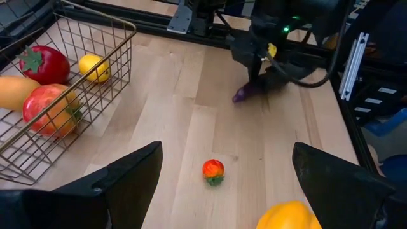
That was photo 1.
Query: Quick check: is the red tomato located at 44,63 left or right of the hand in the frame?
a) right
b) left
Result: b
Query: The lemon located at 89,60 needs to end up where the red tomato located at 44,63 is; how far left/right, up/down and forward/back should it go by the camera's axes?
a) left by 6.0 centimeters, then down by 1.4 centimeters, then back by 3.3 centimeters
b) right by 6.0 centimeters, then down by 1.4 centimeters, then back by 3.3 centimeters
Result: a
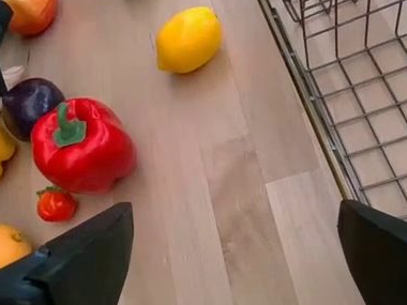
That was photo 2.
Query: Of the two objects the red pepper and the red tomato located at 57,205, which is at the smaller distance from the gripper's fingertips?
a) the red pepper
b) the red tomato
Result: a
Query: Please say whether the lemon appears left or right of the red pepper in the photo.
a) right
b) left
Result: a
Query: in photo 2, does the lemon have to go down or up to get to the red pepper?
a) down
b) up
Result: a
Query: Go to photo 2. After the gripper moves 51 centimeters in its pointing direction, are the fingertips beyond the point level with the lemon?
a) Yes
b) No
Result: a
